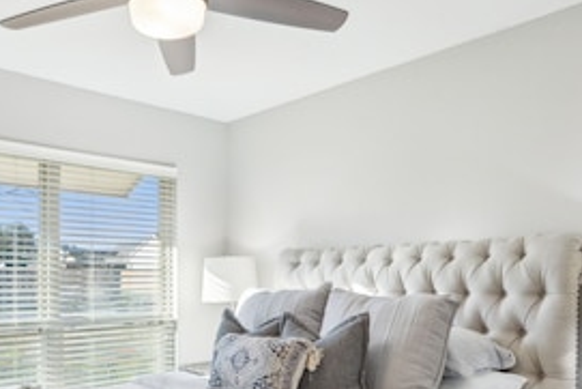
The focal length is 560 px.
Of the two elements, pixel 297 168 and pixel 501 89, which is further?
pixel 297 168

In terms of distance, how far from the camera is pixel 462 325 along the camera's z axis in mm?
2855

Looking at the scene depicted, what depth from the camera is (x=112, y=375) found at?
142 inches

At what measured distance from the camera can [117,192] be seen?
3823mm

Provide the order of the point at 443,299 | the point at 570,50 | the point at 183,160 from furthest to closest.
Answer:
the point at 183,160 → the point at 570,50 → the point at 443,299

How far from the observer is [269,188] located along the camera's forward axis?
4.25 metres

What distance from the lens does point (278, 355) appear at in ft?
7.23

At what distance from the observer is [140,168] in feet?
12.8

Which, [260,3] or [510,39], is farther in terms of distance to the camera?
[510,39]

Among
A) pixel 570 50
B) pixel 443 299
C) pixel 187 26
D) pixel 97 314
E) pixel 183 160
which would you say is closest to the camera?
pixel 187 26

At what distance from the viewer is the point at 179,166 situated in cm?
422

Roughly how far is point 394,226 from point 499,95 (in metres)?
0.87

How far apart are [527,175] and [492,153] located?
0.21 metres

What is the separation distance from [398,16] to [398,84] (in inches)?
27.0

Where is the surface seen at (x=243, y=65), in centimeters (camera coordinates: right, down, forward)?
(-31, -73, 347)

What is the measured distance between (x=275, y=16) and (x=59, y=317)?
233cm

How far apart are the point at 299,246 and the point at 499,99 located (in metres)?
1.52

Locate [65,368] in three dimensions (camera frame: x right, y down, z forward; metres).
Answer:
(-1.46, 1.12, 3.34)

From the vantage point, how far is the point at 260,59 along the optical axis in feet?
11.1

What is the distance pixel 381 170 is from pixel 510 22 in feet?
3.25

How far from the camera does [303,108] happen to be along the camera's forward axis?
412 centimetres

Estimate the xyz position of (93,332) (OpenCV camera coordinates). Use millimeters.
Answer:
(-1342, 928, 3548)

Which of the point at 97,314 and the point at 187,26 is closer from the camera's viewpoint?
the point at 187,26
